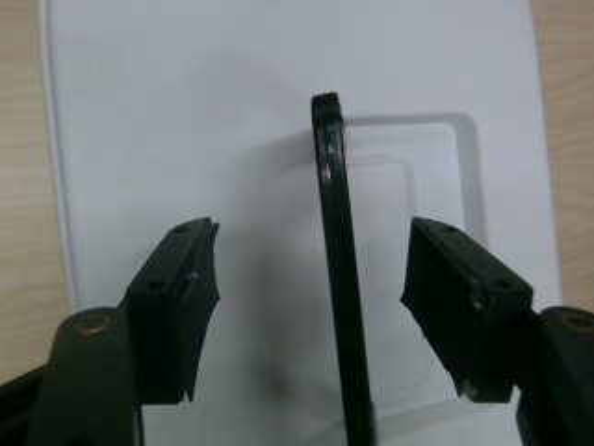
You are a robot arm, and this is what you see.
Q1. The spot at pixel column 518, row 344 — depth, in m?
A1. around 0.075 metres

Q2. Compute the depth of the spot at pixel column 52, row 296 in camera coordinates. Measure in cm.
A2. around 23.5 centimetres

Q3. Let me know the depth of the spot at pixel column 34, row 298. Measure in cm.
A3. around 23.2 centimetres

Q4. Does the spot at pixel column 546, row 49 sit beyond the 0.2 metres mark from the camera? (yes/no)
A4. yes

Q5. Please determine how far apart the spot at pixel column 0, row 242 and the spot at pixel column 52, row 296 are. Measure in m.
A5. around 0.043 metres

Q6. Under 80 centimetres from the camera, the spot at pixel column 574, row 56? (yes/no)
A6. yes

